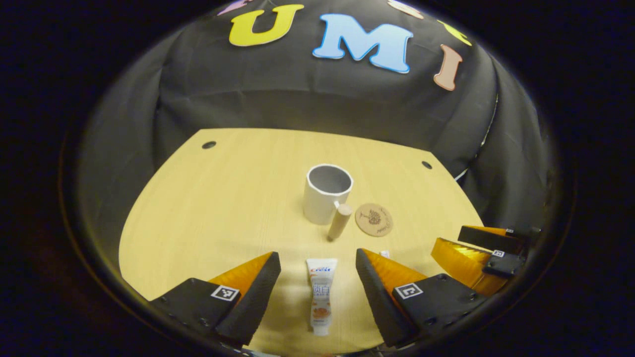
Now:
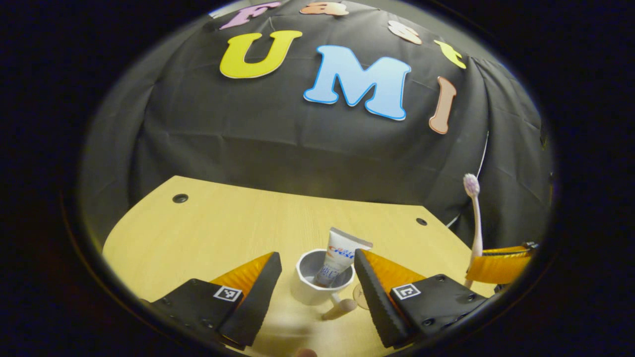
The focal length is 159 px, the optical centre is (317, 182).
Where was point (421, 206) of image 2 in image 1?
[429, 152]
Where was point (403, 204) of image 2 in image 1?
[411, 146]
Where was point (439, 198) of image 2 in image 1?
[446, 148]
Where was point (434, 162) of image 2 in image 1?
[440, 114]
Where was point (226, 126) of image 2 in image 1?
[245, 82]
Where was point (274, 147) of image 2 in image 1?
[290, 95]
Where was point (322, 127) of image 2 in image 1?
[331, 76]
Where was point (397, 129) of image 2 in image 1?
[402, 80]
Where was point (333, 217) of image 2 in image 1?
[343, 151]
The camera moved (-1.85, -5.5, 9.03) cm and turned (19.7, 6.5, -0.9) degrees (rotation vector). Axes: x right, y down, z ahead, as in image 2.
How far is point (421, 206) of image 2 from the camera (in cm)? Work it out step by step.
Same point in image 1: (429, 152)
Lens distortion: too large to triangulate
Depth by eye: about 73.4 cm
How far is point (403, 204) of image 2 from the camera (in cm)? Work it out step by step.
Same point in image 1: (411, 146)
Lens distortion: too large to triangulate
Depth by eye: about 72.1 cm
